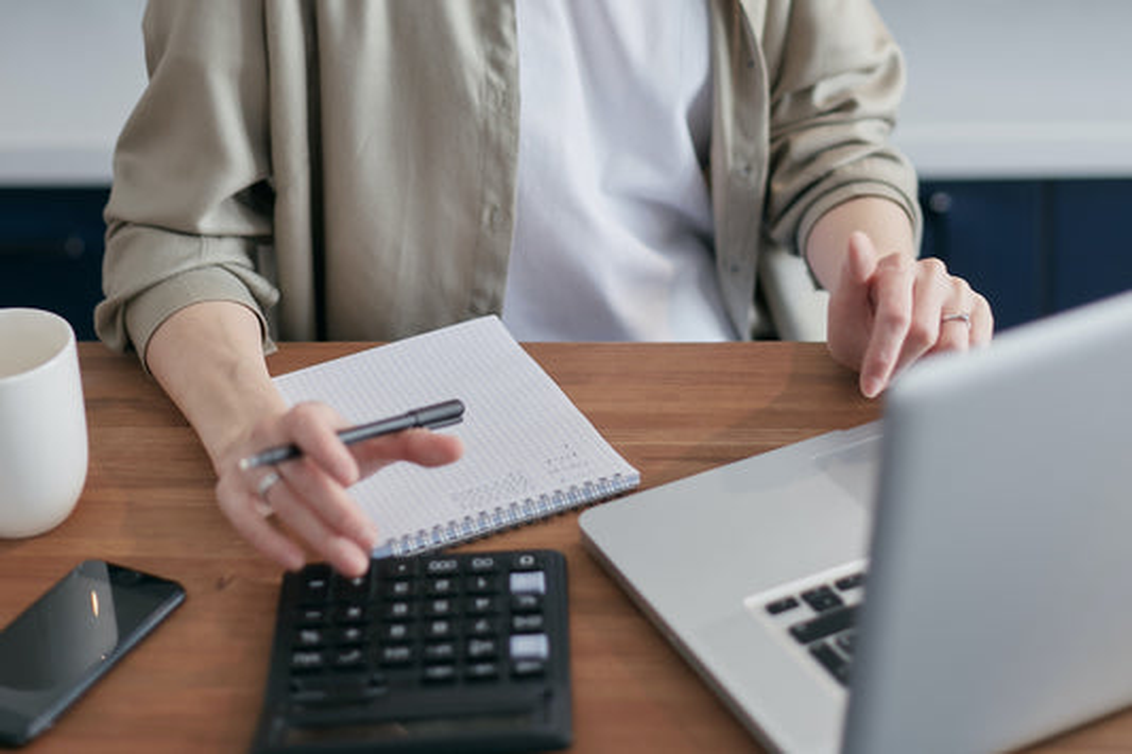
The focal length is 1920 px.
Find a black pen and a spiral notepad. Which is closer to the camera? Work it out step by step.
Black pen: at (370, 430), depth ≈ 100.8 cm
Spiral notepad: at (493, 436), depth ≈ 112.8 cm
Comparison: 100.8 < 112.8
Answer: black pen
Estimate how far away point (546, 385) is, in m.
1.180
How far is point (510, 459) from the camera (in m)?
1.106
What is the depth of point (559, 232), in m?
1.409
